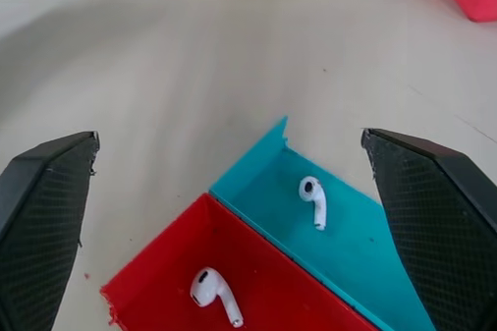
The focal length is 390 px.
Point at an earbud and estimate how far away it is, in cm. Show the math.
Pixel: (209, 284)
Edge pixels: (195, 276), (242, 323)
Apparent span = √((242 - 195)² + (323 - 276)²) = 66 px
Physical span ≈ 3.2 cm
Depth = focal length × physical span / apparent span = 390 × 3.2 / 66 = 18.9 cm
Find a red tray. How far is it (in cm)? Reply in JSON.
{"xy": [288, 308], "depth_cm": 19.8}
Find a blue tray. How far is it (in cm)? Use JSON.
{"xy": [256, 198], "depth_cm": 24.2}
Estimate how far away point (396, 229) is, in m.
0.086
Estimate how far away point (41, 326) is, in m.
0.068
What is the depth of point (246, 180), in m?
0.242
